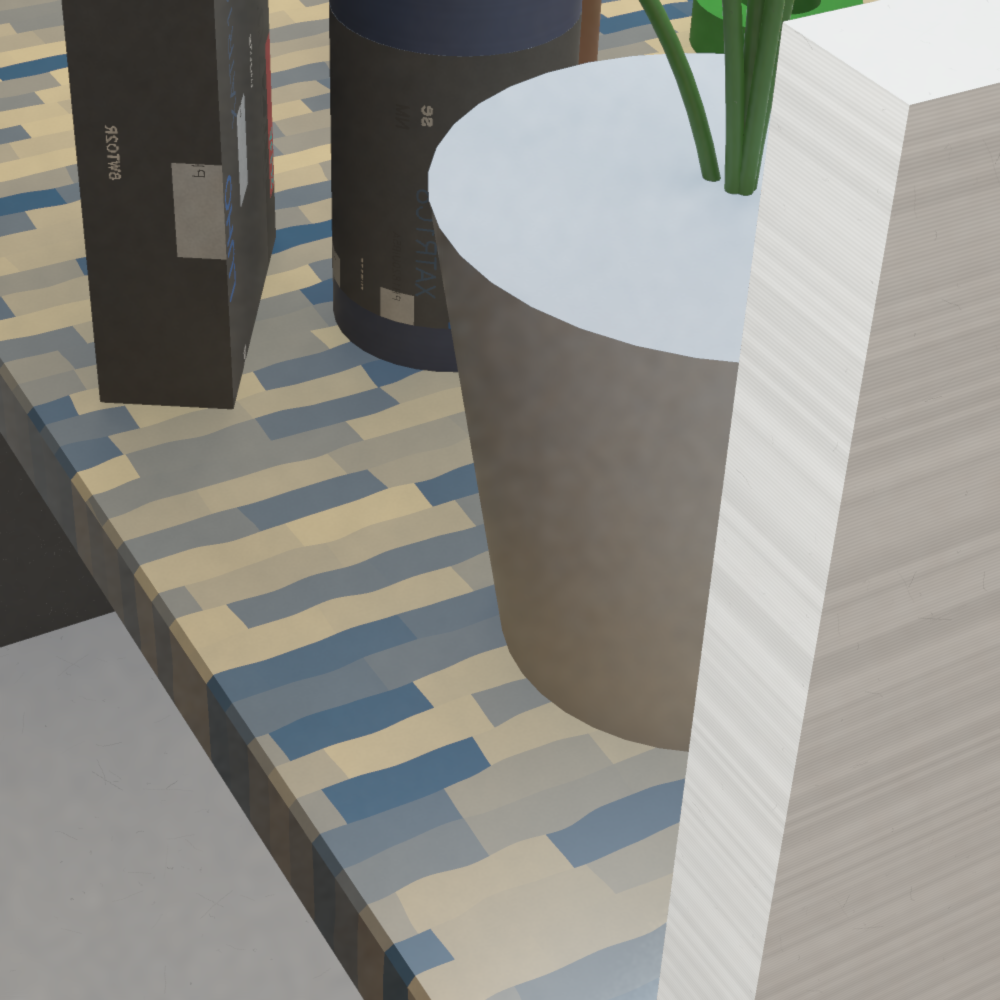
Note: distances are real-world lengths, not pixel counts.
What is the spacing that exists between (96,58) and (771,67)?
18.5 cm

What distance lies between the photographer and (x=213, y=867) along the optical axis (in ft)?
4.524

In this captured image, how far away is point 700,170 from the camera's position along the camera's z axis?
1.487ft

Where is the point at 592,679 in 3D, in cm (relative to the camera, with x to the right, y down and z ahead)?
(2.1, 4.1, 47.6)

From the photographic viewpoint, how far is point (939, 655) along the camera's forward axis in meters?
0.248

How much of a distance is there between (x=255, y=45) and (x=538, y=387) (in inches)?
8.42

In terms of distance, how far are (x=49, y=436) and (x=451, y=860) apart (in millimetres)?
191

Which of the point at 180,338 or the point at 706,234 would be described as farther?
the point at 180,338

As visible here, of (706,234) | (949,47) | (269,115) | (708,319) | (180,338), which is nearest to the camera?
(949,47)

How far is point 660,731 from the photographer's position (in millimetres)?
479

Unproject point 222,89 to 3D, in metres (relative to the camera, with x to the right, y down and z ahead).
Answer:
(-0.071, -0.105, 0.532)

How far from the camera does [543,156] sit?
45.6 centimetres

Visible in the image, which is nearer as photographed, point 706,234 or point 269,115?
point 706,234

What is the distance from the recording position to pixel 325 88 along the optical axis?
2.451ft

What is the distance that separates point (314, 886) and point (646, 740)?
84mm

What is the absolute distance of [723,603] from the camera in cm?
24.9

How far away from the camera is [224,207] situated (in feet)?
1.793

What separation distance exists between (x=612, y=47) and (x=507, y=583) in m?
0.357

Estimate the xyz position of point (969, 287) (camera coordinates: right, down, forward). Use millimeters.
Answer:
(48, -22, 212)

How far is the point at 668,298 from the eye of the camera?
411mm

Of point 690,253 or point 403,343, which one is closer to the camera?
point 690,253

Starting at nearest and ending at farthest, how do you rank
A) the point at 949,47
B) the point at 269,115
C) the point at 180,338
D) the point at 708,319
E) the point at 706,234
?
the point at 949,47 < the point at 708,319 < the point at 706,234 < the point at 180,338 < the point at 269,115

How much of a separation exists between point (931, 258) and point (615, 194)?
24.1 cm
